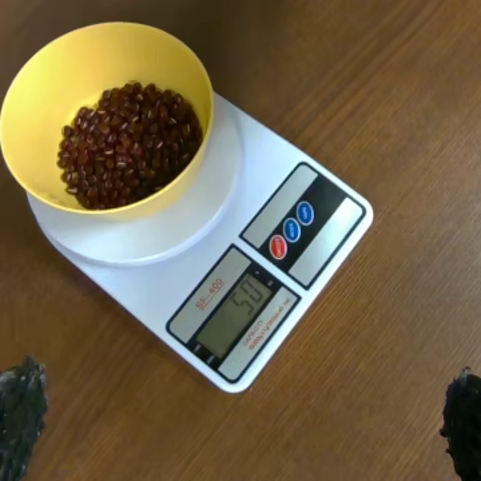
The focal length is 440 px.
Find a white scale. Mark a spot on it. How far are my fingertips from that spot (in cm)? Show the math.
Where the fingertips would meet: pixel (247, 395), depth ≈ 9.5 cm
White scale: pixel (217, 267), depth ≈ 27.4 cm
Ahead = object depth - fingertip depth = 27.4 - 9.5 = 17.9 cm
Right of the fingertips ≈ -2.1 cm
Down from the fingertips ≈ -1.7 cm
Total distance = sqrt(ahead^2 + right^2 + down^2) = sqrt(17.9^2 + (-2.1)^2 + (-1.7)^2) = 18.1 cm
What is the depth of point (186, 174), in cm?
22.8
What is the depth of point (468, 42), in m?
0.338
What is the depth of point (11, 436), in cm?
8.3
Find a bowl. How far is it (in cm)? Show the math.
Location: (110, 54)
Opposite edges: (3, 103), (208, 134)
Size in pixels = sqrt((208 - 3)^2 + (134 - 103)^2) = 207 px
Actual size ≈ 11.6 cm
Distance from the camera = focal length * actual size / size in pixels = 440 * 11.6 / 207 = 24.7 cm
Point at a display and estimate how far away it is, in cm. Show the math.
Location: (243, 302)
Opposite edges: (207, 349), (260, 282)
Size in pixels = sqrt((260 - 207)^2 + (349 - 282)^2) = 85 px
Actual size ≈ 5.2 cm
Distance from the camera = focal length * actual size / size in pixels = 440 * 5.2 / 85 = 26.9 cm
